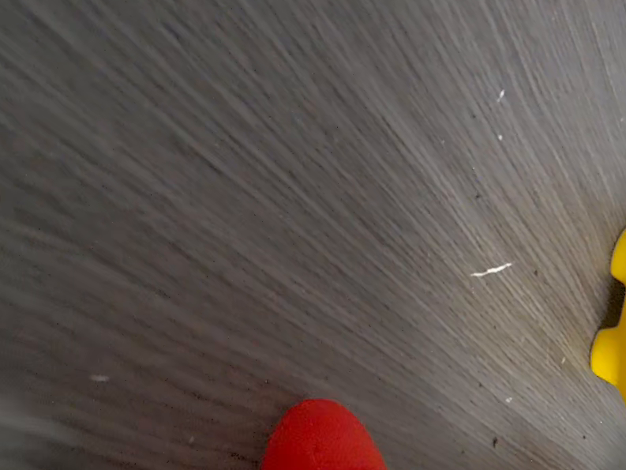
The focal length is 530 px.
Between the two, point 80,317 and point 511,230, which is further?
point 511,230

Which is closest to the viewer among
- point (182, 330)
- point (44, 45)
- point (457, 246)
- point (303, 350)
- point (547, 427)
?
point (44, 45)

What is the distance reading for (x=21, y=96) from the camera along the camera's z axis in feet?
0.308

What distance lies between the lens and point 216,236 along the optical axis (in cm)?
11.7

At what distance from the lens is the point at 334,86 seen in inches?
5.00

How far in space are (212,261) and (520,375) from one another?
0.149 meters

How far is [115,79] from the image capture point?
101mm

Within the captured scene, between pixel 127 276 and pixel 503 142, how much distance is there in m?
0.120

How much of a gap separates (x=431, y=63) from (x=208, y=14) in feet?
0.207

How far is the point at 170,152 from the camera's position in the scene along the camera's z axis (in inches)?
4.28

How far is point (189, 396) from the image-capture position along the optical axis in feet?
0.399

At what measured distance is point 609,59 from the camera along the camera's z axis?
197 millimetres

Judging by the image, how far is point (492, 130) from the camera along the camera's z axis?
0.164 m

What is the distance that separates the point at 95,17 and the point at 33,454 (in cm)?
7.4

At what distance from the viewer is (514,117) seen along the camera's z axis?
169mm

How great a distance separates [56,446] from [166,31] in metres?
0.076

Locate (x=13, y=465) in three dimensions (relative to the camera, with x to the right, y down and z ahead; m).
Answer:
(-0.053, 0.040, 0.104)

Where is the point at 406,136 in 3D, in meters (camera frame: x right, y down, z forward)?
(0.027, -0.025, 0.143)

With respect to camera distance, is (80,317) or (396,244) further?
(396,244)

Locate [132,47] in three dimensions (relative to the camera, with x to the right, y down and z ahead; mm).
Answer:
(-31, -31, 101)

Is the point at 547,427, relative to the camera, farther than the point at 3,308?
Yes

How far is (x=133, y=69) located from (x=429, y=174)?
0.270ft

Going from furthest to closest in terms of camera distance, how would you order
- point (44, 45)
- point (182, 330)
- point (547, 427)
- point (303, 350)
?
point (547, 427)
point (303, 350)
point (182, 330)
point (44, 45)
